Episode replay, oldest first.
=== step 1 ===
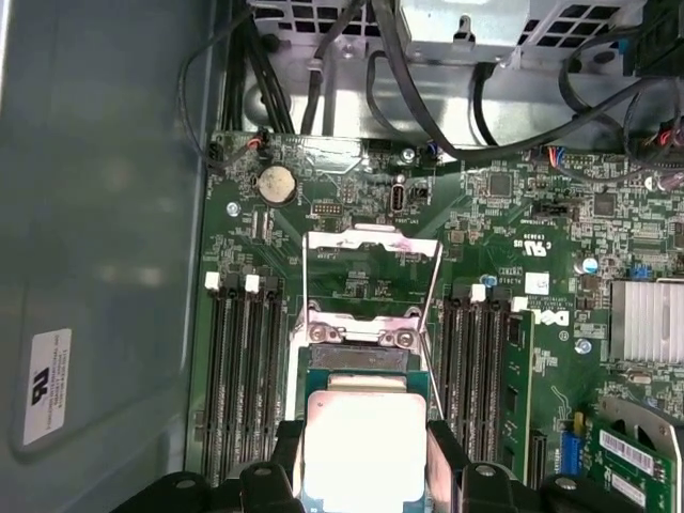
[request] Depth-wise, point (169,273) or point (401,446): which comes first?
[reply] Point (401,446)
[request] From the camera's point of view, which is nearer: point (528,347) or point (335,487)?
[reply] Point (335,487)
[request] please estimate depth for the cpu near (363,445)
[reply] 14.9 centimetres
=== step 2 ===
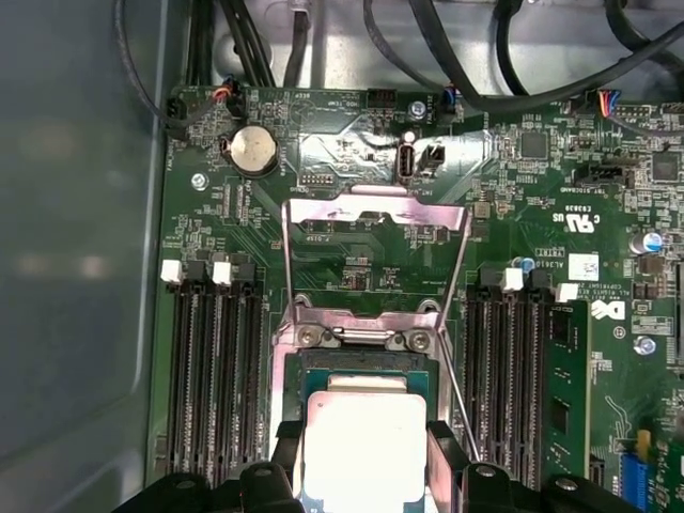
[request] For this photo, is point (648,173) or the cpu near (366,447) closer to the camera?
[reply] The cpu near (366,447)
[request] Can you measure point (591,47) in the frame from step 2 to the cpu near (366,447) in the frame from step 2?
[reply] 20.8 centimetres
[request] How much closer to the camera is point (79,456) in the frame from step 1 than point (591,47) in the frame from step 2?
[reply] 6.3 centimetres
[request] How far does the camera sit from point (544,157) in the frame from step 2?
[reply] 18.5 centimetres
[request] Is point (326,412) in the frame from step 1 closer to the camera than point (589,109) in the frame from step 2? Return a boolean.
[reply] True
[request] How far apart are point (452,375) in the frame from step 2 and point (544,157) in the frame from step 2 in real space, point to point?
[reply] 10.3 centimetres
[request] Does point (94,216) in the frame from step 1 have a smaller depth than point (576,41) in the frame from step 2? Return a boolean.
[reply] True
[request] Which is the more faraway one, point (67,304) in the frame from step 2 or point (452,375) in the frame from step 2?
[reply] Point (452,375) in the frame from step 2
